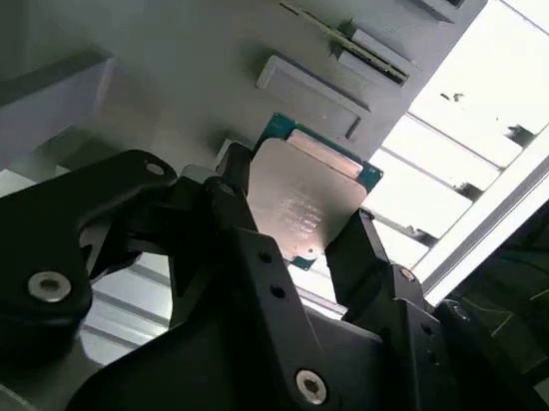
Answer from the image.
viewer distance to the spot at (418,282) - 11.9 cm
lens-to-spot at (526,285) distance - 128.6 cm
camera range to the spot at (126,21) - 19.0 cm
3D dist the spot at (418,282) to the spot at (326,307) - 17.8 cm
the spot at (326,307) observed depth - 28.9 cm
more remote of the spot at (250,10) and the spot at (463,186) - The spot at (463,186)
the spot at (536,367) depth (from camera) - 151.3 cm
